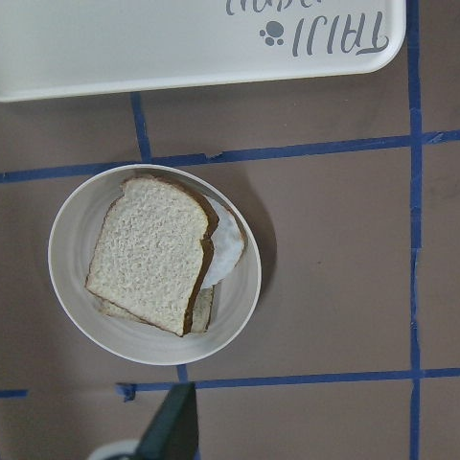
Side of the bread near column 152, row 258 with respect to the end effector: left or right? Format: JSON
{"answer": "left"}
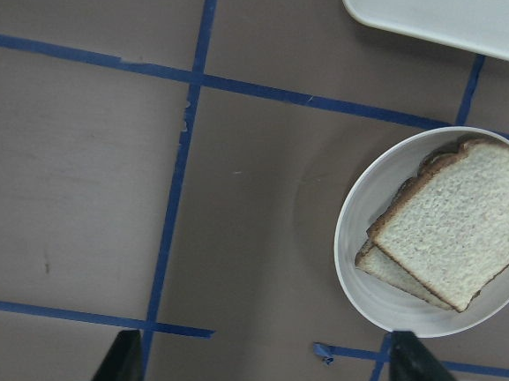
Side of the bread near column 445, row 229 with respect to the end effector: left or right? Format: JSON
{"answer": "right"}
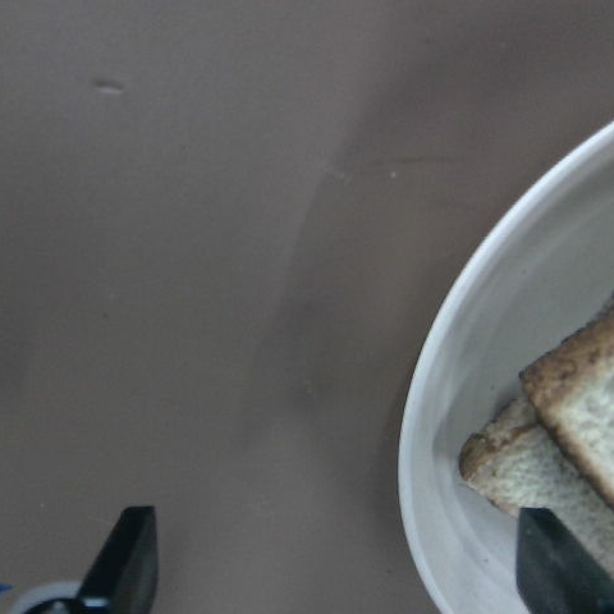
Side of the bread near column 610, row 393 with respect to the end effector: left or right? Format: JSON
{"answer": "right"}
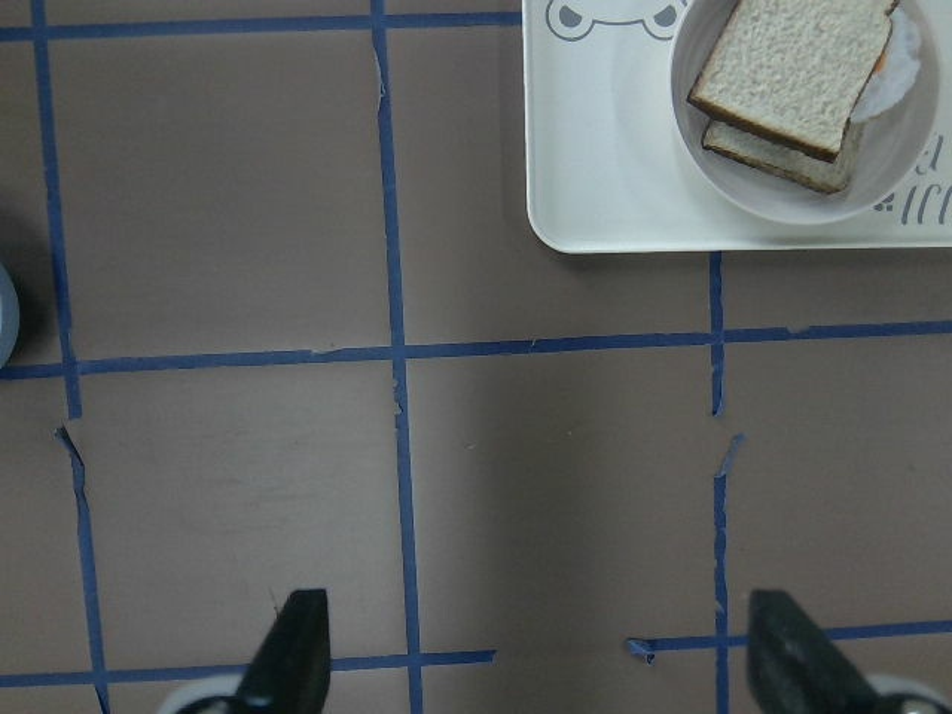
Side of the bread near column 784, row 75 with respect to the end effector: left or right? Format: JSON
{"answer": "right"}
